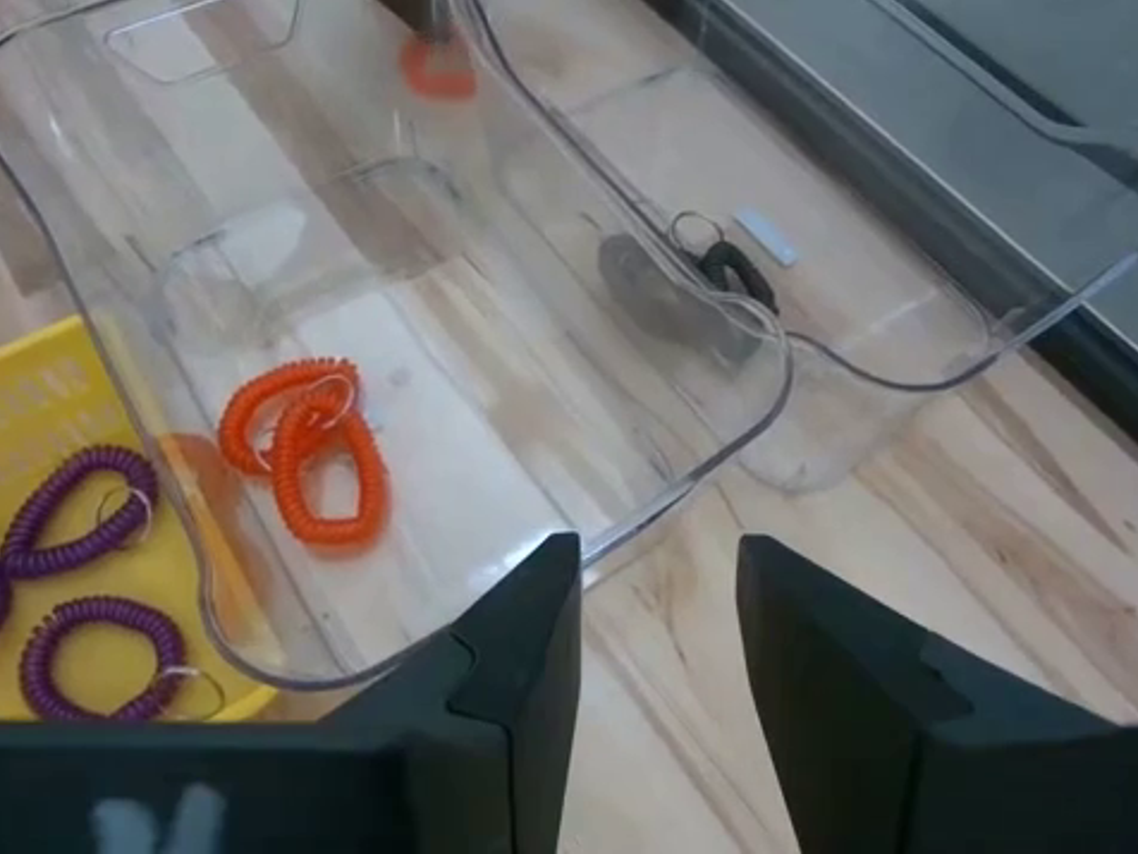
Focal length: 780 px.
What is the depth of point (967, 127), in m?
0.399
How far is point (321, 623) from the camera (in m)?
0.279
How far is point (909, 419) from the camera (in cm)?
33.3
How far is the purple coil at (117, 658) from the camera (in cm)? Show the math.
True size ≈ 5.2 cm
Opposite edges: (22, 656), (183, 660)
Size in pixels = √((183 − 22)² + (660 − 656)²) = 161 px
Distance from the camera = focal length × true size ÷ size in pixels = 780 × 5.2 ÷ 161 = 25.2 cm
